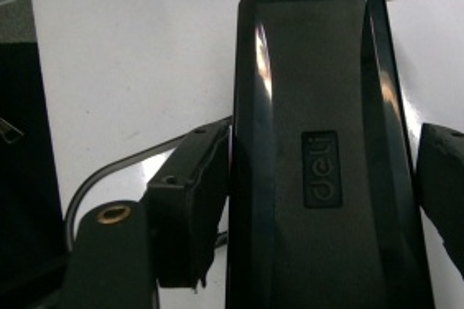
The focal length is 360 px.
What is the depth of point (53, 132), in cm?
14.1
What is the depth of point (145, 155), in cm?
13.2
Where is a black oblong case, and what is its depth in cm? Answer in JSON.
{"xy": [328, 252], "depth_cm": 7.6}
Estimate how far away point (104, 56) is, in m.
0.154
